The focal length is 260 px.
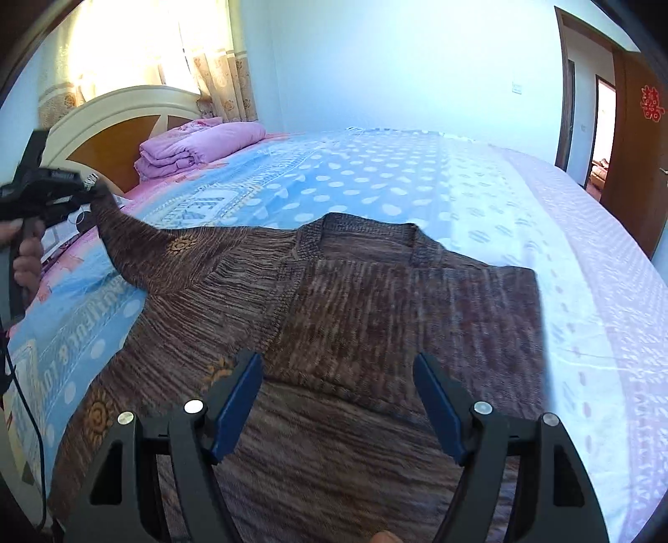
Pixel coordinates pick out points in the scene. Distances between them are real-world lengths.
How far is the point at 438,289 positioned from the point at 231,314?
0.657 feet

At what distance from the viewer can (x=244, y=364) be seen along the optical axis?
0.094m

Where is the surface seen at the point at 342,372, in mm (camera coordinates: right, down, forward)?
(4, 60, 175)

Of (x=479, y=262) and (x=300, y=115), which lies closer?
(x=479, y=262)

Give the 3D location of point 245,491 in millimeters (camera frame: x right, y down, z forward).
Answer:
(-56, 125, 112)

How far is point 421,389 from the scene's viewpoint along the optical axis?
95mm

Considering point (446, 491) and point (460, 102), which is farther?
point (460, 102)

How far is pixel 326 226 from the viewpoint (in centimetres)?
32.6

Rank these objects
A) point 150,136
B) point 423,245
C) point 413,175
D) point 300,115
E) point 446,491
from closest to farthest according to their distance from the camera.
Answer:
point 446,491 < point 423,245 < point 413,175 < point 150,136 < point 300,115

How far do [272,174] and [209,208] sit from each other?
0.643 ft

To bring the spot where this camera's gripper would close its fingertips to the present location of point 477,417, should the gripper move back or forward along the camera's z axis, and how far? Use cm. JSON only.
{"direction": "back", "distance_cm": 6.7}

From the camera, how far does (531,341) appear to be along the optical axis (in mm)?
164

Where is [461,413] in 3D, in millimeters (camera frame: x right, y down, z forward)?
(39, 40, 66)

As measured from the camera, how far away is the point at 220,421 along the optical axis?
6.4 cm

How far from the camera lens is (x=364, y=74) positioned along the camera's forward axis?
154.8 centimetres

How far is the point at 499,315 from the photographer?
0.190m

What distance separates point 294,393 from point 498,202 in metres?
0.459

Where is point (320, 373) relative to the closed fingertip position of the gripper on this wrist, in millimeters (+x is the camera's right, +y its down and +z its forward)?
(-13, 25, 46)

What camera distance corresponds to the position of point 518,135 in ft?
4.603

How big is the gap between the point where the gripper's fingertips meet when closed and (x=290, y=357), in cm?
7.2

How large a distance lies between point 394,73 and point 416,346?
2193 millimetres

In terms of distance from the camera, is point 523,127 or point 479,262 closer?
point 479,262

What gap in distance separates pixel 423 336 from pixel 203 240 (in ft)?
1.130

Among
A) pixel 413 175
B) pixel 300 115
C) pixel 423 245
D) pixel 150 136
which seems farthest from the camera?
pixel 300 115

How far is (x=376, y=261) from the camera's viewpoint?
0.275 m

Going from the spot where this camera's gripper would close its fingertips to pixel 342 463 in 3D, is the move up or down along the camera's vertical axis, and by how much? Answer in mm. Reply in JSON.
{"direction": "down", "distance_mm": 69}

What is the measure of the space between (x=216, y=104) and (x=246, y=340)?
1.628 metres
